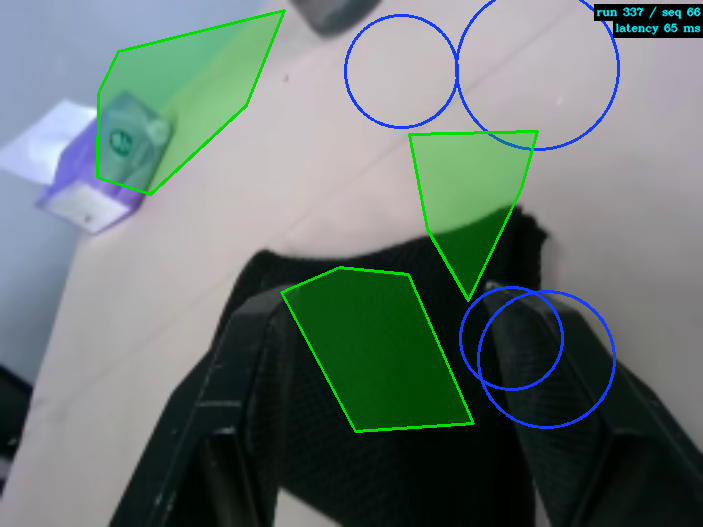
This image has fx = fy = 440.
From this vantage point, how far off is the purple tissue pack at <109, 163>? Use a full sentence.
From the viewpoint of this photo, the purple tissue pack at <109, 163> is 42.9 cm away.
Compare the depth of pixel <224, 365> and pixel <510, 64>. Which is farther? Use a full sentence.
Checking pixel <224, 365> against pixel <510, 64>, the farther from the camera turns out to be pixel <510, 64>.
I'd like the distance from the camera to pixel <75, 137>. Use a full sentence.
The estimated depth of pixel <75, 137> from the camera is 46.3 cm.
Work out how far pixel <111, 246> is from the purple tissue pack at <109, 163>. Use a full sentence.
distance from pixel <111, 246> to the purple tissue pack at <109, 163> is roughly 8.7 cm
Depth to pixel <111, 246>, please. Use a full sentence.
The picture puts pixel <111, 246> at a depth of 45.3 cm.
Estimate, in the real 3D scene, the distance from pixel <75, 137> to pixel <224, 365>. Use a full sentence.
In the real scene, pixel <75, 137> and pixel <224, 365> are separated by 50.8 cm, point to point.
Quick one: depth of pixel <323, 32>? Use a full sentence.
In camera coordinates, pixel <323, 32> has a depth of 35.7 cm.
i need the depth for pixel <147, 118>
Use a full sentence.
Looking through the camera, pixel <147, 118> is about 46.9 cm away.
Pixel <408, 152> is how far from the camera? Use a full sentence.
From where the picture was taken, pixel <408, 152> is about 22.6 cm away.
